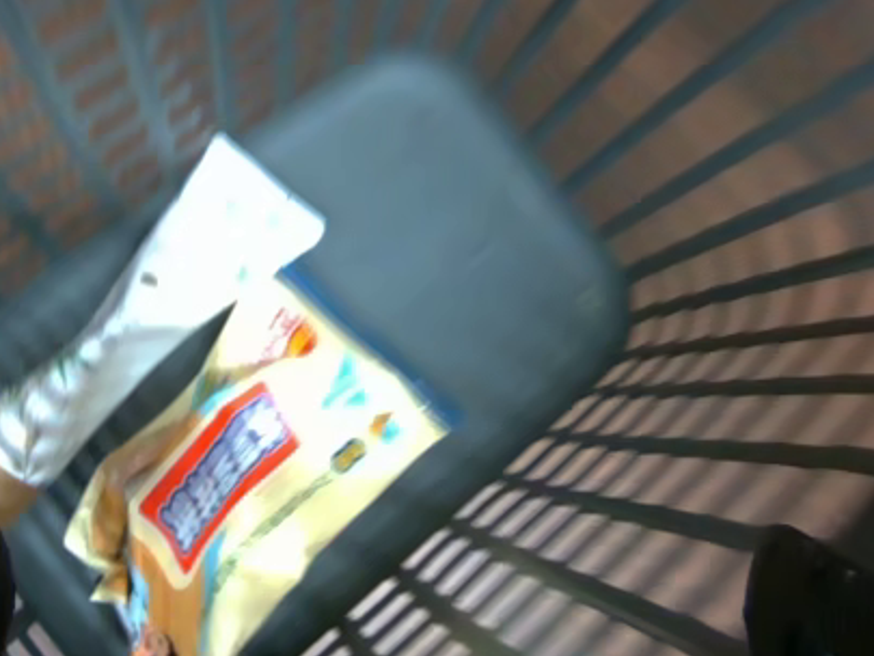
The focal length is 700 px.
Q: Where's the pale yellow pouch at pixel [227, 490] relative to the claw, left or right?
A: left
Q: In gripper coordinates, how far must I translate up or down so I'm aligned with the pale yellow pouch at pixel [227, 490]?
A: 154mm down
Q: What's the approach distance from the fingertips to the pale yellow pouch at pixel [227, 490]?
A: ~198mm
